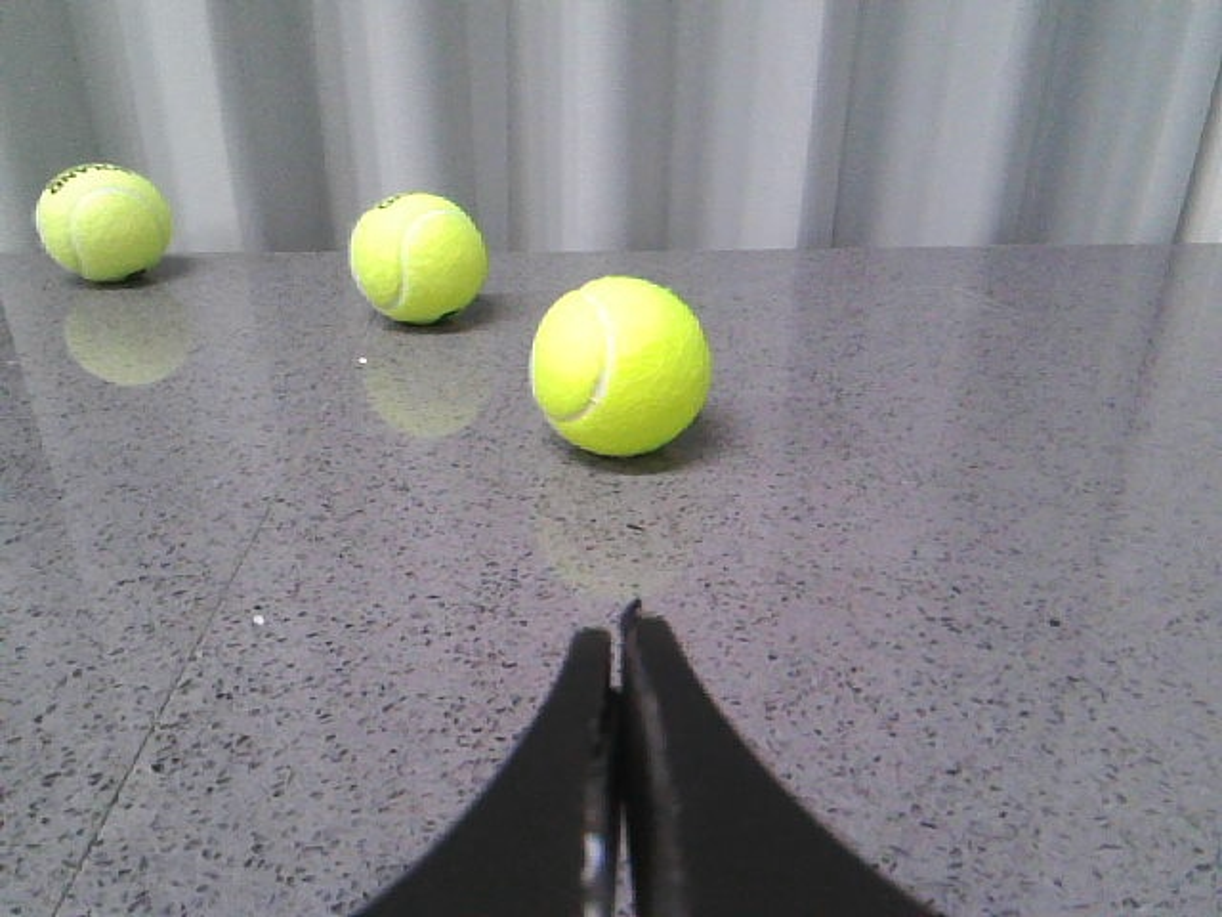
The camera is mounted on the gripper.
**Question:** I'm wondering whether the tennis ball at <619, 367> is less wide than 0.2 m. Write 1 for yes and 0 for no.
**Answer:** 1

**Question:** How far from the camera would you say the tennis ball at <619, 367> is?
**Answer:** It's 0.323 m away.

